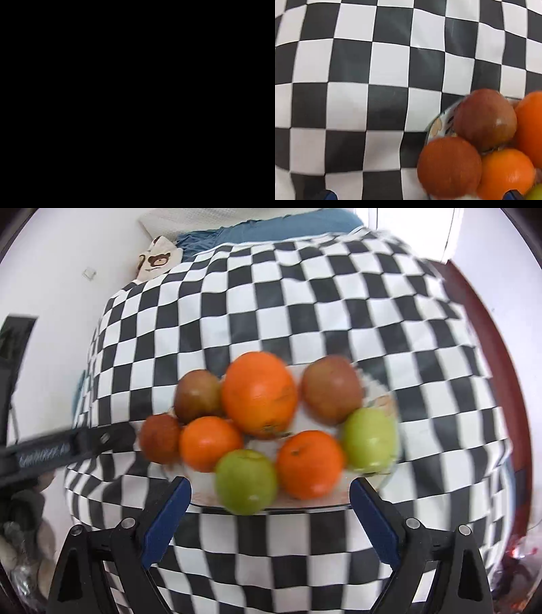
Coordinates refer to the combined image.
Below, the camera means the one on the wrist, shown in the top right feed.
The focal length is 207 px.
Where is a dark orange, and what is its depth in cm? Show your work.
Position in the image: (449, 167)
Endpoints: (417, 175), (481, 159)
Span in the image = sqrt((481 - 417)^2 + (175 - 159)^2) = 66 px
Physical span: about 5.5 cm
Depth = focal length * physical span / span in the image = 207 * 5.5 / 66 = 17.2 cm
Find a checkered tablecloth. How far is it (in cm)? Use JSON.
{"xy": [363, 45], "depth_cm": 18.3}
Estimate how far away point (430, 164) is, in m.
0.162
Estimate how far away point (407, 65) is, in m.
0.197
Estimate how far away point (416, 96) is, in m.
0.203
